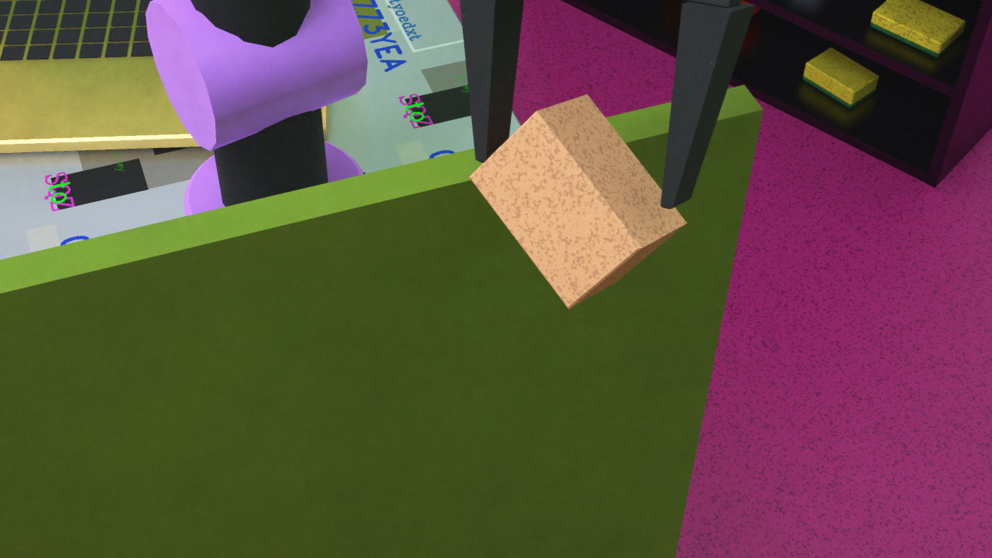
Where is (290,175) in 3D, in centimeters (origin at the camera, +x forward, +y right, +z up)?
(87.4, -12.6, 6.4)

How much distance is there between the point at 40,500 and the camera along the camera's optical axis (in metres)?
0.697

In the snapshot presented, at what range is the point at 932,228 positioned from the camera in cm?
206.3

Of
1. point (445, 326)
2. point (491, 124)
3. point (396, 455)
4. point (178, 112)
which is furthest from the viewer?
point (178, 112)

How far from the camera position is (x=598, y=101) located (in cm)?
224.9

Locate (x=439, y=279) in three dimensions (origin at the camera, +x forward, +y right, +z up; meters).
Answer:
(0.688, -0.027, 0.000)

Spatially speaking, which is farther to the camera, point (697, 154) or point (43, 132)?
point (43, 132)

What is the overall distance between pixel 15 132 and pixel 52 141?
0.028m

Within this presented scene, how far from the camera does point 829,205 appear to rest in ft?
6.866

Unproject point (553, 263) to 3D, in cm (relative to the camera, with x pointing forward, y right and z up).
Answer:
(55.6, 2.2, 0.6)

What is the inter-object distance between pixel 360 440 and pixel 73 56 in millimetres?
457

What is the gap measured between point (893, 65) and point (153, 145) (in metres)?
1.343

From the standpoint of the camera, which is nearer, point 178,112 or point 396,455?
point 396,455

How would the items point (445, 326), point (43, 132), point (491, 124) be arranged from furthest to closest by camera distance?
point (43, 132) > point (445, 326) > point (491, 124)

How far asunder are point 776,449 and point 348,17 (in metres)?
1.122

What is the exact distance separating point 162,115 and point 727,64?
0.585m

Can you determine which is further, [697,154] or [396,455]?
[396,455]

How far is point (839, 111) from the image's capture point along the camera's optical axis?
2214 mm

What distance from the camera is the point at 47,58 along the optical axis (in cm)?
105.0

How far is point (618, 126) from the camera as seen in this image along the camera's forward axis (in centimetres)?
67.6

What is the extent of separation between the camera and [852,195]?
2.108m

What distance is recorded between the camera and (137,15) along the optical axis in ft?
3.570

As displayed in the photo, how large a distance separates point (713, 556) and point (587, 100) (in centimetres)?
119.4
